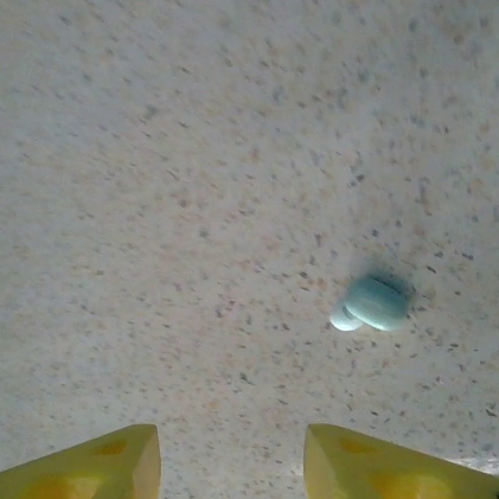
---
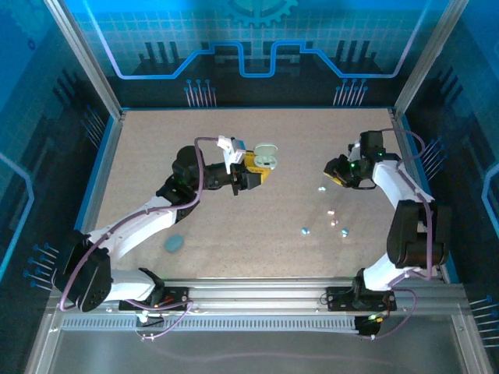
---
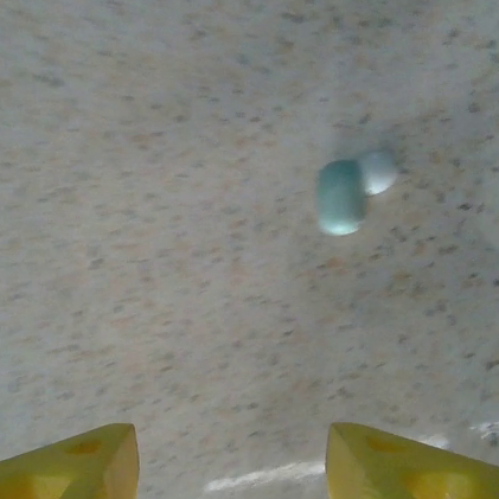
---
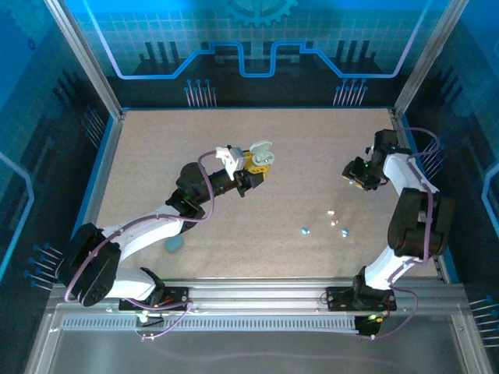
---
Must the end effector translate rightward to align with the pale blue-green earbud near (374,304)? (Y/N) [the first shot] Y.
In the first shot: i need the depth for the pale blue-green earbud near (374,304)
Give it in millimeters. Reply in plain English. The pale blue-green earbud near (374,304) lies at roughly 158 mm from the camera.
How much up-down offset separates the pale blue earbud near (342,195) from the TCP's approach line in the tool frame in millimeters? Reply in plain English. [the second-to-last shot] In gripper coordinates, the vertical delta from the gripper's pointing axis to the pale blue earbud near (342,195) is 32 mm up.
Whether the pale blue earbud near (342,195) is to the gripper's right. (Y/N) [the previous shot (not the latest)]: Y.
